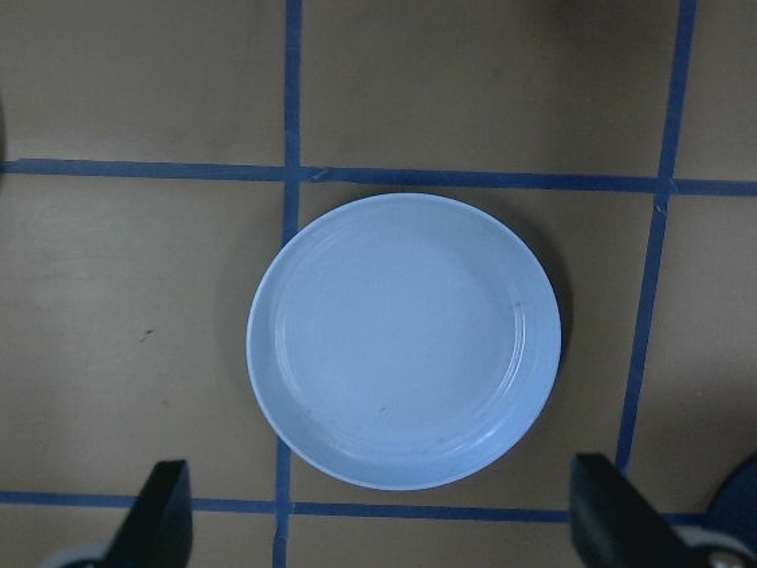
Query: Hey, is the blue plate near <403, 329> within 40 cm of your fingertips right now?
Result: Yes
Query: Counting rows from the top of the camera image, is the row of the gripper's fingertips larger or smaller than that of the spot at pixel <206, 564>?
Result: Smaller
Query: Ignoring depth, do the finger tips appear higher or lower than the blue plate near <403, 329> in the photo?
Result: Lower
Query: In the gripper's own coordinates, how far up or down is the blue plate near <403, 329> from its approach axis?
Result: Down by 2.8 cm
